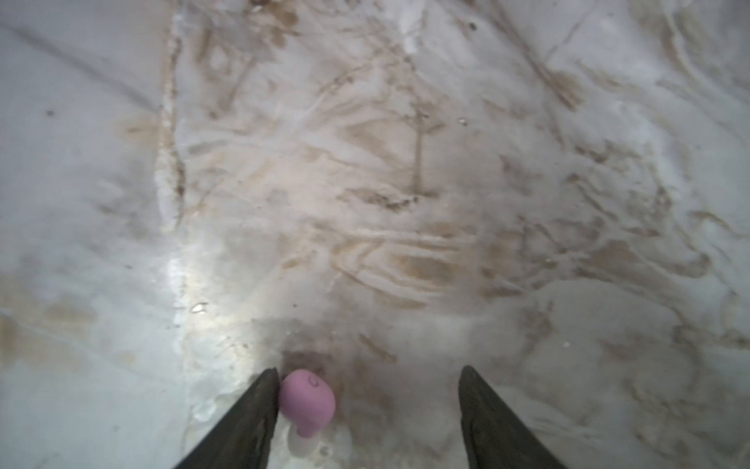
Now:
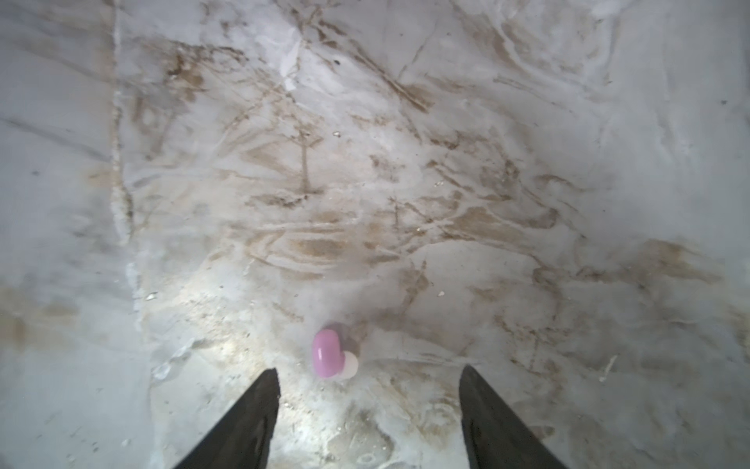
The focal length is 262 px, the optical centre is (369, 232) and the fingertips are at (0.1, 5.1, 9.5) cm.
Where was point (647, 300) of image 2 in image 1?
out of view
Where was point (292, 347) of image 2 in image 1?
[379, 395]
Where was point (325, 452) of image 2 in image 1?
out of view
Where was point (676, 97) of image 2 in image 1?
out of view
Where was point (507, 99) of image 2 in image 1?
[668, 109]
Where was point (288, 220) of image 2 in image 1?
[390, 226]
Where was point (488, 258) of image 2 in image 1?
[625, 307]
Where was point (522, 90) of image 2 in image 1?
[686, 101]
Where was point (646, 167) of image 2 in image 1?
out of view
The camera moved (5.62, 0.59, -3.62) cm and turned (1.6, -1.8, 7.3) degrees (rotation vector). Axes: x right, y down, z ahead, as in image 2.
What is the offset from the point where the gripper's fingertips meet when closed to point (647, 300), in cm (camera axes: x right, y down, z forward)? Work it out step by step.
Match in image 1: out of view, so can't triangulate
Depth ≈ 16.1 cm
Right of the camera ≈ 17.1 cm
Down from the camera ≈ 3.9 cm
Offset = (right, down, depth) − fingertips = (17.1, 3.9, 16.1) − (0.1, 5.1, 9.5) = (17.0, -1.2, 6.6) cm
Would the fingertips close on that exact spot? no
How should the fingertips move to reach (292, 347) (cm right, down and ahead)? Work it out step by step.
Match in image 1: (379, 395)
Lens distortion: small
Corrected for the turn = (379, 395) rotated by (-1.6, 1.8, -7.3) degrees = (409, 403)
Disparity in x = 409 − 292 = 117 px
Pixels from centre = 409 − 369 = 40 px
Depth = (focal length × move right − pixels from centre × move ahead) / disparity = (262 × 5.62 − 40 × (-3.62)) / 117 = (1472.44 − (-144.8)) / 117 = 1617.24 / 117 = 13.8 cm
Right of the camera ≈ -4.0 cm
Down from the camera ≈ 5.6 cm
Offset = (right, down, depth) − fingertips = (-4.0, 5.6, 13.8) − (0.1, 5.1, 9.5) = (-4.1, 0.5, 4.3) cm
Would the fingertips close on that exact spot? no
